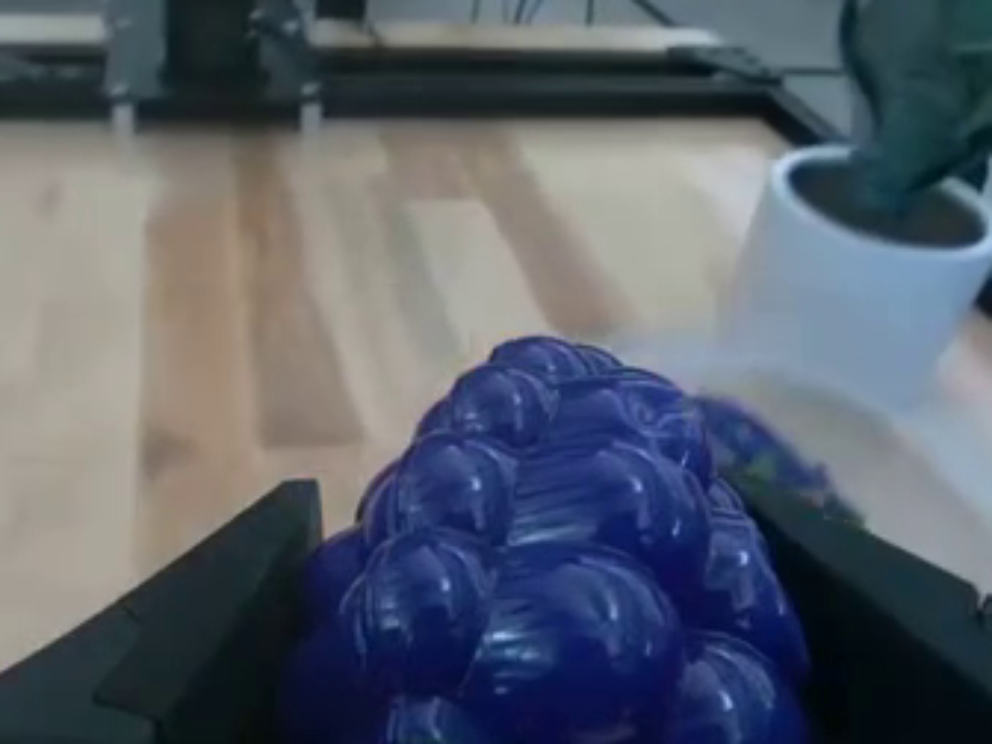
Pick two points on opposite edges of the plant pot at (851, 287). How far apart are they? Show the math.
True size ≈ 9.2 cm
Edge pixels: (745, 240), (970, 310)
Apparent size = √((970 - 745)² + (310 - 240)²) = 236 px
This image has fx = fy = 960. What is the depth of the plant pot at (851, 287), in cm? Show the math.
Distance = focal length · true size / apparent size = 960 · 9.2 / 236 = 37.4 cm
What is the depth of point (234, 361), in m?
0.388
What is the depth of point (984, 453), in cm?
38.6
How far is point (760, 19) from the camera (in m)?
3.590
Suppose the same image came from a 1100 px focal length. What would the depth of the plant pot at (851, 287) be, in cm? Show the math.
Distance = focal length · true size / apparent size = 1100 · 9.2 / 236 = 42.9 cm
